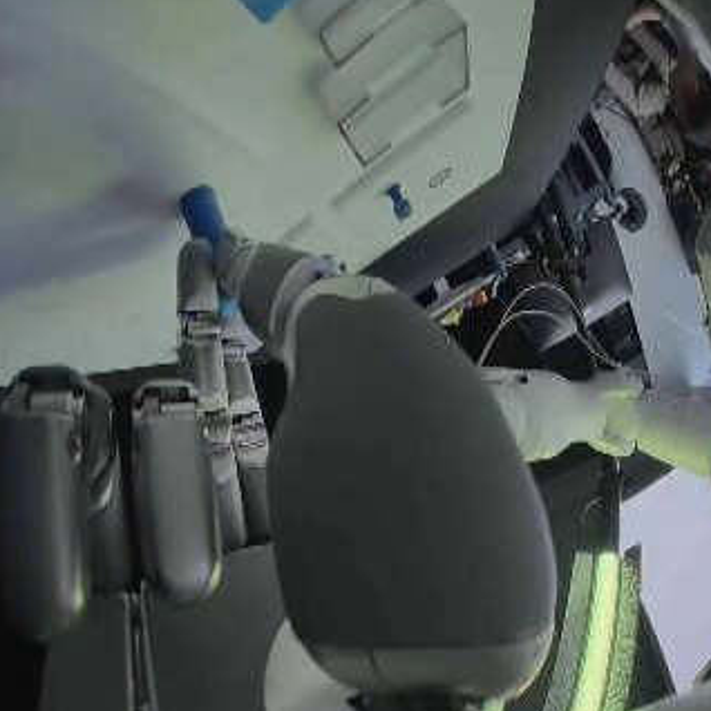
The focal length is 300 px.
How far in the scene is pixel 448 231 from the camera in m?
0.417

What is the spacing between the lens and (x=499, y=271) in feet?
4.829

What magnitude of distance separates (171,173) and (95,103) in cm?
4.6

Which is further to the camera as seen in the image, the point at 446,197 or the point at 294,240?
the point at 446,197

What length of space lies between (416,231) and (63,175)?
33.8 cm

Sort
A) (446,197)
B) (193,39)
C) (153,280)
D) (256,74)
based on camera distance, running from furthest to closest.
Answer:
(446,197)
(153,280)
(256,74)
(193,39)

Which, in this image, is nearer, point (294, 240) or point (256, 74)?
point (256, 74)

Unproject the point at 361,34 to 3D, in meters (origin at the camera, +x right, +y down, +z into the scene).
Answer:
(0.007, -0.095, 0.089)

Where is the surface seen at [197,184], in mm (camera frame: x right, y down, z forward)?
(-73, -68, 123)

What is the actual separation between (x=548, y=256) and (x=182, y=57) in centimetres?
76.5

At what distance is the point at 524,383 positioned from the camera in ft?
1.372

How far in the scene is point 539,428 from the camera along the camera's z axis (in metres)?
0.387

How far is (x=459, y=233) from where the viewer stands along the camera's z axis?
0.465 metres

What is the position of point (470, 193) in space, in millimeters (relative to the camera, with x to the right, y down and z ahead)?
(138, -149, 327)

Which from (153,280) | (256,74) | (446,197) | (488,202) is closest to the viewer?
(256,74)

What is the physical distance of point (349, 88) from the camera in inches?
4.28

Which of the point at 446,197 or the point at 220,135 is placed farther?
the point at 446,197

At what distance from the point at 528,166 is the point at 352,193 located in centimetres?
29.4

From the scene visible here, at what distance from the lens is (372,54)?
9.8cm

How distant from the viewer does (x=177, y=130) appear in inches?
3.67

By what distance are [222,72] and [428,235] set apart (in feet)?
1.103

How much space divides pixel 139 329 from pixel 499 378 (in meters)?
0.446

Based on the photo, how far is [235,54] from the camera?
8.2 centimetres
